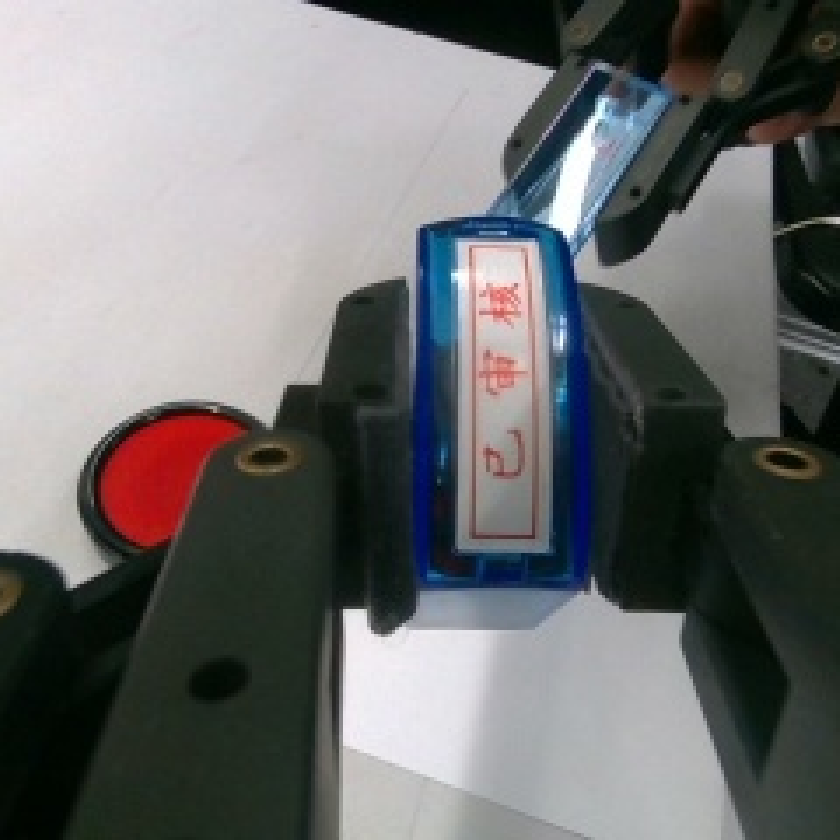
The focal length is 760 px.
Find the true width of the red-lettered white label near [502, 467]. Round it.
approx. 1 cm
Give me the longest visible dimension of the red-lettered white label near [502, 467]. Round it.
approx. 4 cm
What's the z-distance of the red-lettered white label near [502, 467] from the camera? Round it.
approx. 10 cm
